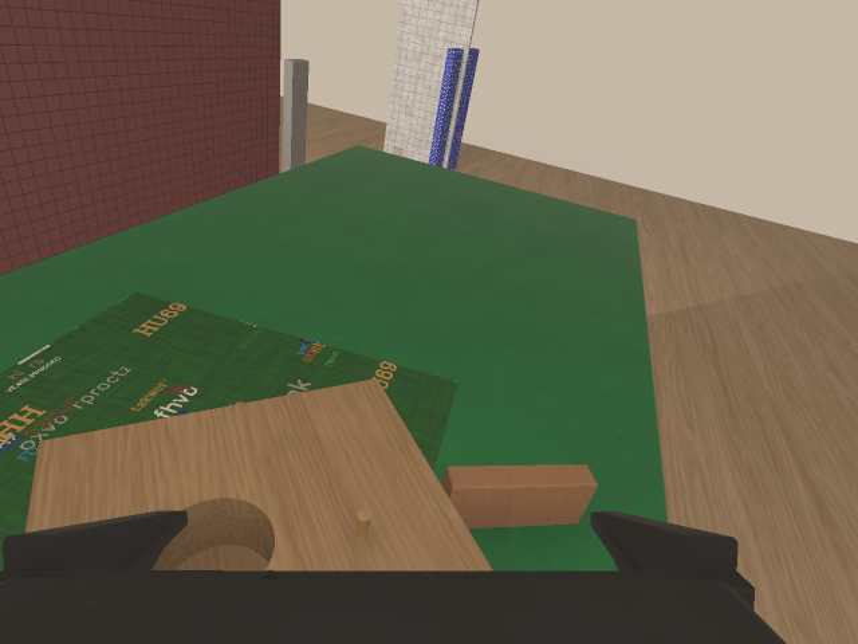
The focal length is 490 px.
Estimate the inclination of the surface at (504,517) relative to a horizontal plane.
roughly 90°
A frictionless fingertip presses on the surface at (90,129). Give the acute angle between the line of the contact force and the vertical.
roughly 90°
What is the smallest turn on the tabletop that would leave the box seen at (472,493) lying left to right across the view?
roughly 9°
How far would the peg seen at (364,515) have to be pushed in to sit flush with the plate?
roughly 0.010 m
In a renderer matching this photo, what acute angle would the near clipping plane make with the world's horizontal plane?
roughly 58°
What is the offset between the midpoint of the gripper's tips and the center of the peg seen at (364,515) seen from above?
roughly 0.022 m
